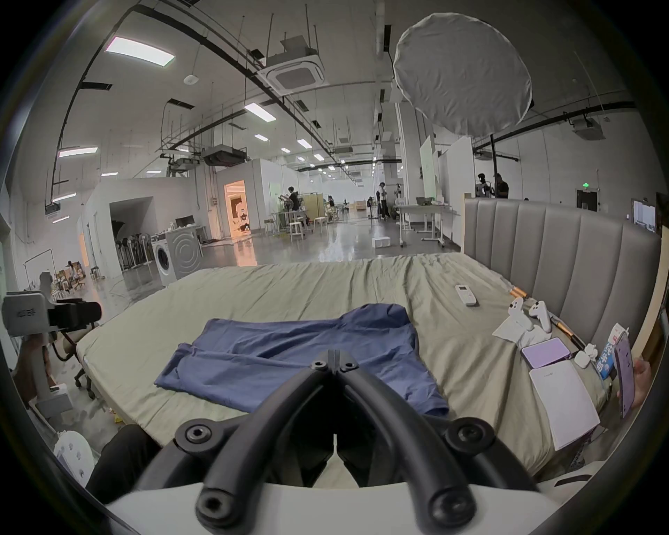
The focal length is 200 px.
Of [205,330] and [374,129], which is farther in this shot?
[374,129]

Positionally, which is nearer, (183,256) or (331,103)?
(183,256)

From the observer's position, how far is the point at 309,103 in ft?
18.965

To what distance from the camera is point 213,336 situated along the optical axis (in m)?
0.517

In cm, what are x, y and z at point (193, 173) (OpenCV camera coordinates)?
(-577.0, -386.5, 615.6)

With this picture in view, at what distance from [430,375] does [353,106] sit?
8.625 metres

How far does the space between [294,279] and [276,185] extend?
25.256 feet

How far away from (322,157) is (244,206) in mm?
3754

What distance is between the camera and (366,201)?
24.256 feet

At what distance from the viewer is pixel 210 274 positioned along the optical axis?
1172 millimetres

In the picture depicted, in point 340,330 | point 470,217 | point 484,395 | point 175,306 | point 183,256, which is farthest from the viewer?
point 183,256

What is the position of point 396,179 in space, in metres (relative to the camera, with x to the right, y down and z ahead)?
(2.388, -3.418, 6.960)

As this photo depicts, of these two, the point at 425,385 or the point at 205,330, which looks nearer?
the point at 425,385

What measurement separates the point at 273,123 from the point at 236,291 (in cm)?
790.2

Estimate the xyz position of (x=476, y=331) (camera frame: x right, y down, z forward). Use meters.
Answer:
(0.385, 0.174, 0.429)

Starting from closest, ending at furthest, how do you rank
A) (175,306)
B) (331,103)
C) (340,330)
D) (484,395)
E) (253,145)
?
(484,395) → (340,330) → (175,306) → (331,103) → (253,145)

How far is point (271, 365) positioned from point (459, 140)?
3.466m

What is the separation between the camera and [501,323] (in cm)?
43.2

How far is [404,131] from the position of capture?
4923mm

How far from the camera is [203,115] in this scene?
4699 mm

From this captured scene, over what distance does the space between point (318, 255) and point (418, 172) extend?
13.891 feet

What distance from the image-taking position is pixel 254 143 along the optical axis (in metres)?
6.724

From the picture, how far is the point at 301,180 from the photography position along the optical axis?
7.483 meters
